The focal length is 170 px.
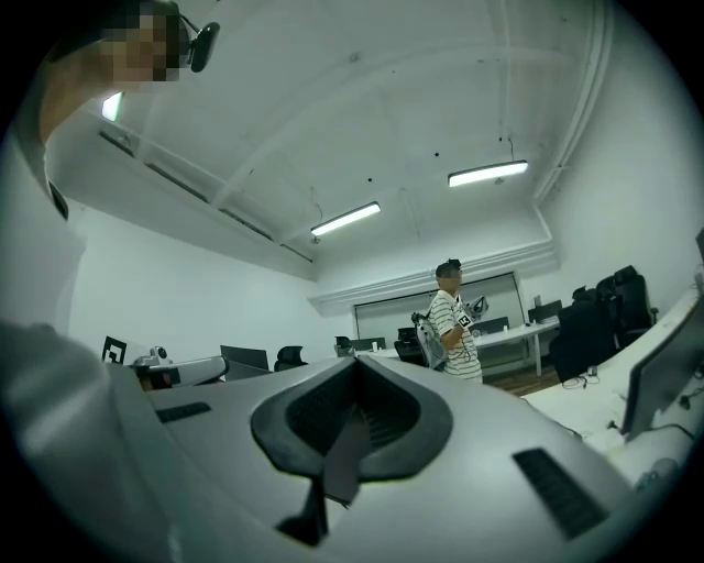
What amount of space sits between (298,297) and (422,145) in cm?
359.8

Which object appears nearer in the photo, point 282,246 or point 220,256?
point 220,256

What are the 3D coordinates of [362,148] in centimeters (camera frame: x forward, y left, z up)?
(185.5, -9.4, 169.5)

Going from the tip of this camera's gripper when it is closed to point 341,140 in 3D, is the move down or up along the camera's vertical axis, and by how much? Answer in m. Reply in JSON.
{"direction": "up", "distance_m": 1.772}

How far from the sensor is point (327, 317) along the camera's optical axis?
13.226 ft

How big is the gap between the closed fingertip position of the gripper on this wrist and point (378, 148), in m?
2.510

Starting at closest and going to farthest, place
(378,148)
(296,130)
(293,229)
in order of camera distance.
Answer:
(296,130)
(378,148)
(293,229)

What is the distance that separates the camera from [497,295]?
8.348 feet

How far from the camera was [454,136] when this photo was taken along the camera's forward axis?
5.264ft

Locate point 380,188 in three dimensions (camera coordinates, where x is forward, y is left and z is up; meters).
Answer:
(2.533, -0.408, 1.483)

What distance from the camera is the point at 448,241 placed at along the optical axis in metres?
2.898

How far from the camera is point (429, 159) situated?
6.540 ft

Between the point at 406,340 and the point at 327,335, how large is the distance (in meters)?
2.442

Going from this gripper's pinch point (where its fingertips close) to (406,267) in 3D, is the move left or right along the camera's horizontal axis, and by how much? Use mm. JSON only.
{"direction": "right", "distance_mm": 1026}

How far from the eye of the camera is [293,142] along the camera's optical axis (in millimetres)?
1653

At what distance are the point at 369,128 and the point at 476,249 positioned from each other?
103.51 inches

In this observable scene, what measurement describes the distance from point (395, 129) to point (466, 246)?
229.8cm

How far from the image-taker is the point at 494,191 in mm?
2334

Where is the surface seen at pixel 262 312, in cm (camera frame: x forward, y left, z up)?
(277.3, 169.2, -62.6)

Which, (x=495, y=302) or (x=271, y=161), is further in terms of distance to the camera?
(x=495, y=302)

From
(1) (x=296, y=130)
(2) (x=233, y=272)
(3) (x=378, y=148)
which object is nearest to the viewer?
(1) (x=296, y=130)

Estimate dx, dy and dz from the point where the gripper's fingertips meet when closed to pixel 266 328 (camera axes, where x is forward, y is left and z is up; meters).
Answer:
(2.651, 1.603, -0.853)

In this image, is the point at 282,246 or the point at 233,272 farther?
the point at 282,246

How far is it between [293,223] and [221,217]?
1.368 metres

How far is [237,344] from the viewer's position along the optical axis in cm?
222.6

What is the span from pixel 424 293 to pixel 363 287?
1244mm

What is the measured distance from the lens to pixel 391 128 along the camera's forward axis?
1.574m
